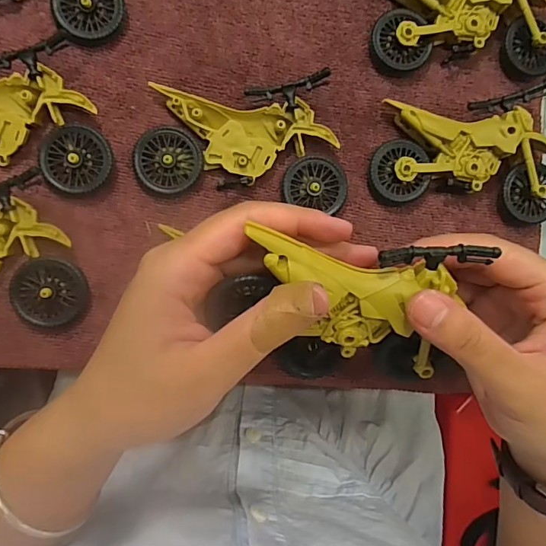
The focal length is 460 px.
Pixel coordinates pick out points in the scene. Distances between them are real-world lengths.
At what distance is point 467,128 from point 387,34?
74 millimetres

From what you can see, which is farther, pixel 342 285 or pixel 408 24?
pixel 408 24

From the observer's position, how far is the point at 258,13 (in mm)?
263

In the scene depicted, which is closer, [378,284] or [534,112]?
[378,284]

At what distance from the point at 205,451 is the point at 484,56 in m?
0.316

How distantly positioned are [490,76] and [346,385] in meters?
0.274

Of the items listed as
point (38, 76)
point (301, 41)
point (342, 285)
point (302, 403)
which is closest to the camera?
point (342, 285)

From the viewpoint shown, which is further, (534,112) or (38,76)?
(534,112)

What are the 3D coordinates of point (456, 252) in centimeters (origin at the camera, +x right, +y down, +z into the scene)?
(7.4, -0.8, 18.0)

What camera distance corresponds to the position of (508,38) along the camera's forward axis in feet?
0.882

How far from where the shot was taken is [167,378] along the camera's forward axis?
16.5 centimetres

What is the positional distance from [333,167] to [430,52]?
9.6cm

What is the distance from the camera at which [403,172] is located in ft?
0.851

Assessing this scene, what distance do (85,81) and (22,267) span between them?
10.7cm

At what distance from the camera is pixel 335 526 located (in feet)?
0.881

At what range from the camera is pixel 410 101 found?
0.274 meters

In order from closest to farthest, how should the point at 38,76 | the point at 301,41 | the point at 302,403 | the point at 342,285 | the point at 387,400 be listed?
the point at 342,285
the point at 38,76
the point at 301,41
the point at 302,403
the point at 387,400

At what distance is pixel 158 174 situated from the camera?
0.253 m

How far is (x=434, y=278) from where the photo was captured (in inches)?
7.14

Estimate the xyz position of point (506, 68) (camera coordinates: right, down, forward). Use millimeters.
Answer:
(148, -129, 278)

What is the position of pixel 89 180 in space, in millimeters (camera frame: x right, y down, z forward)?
(-99, -50, 247)

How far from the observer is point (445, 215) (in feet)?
0.912

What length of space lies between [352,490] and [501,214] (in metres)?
0.208
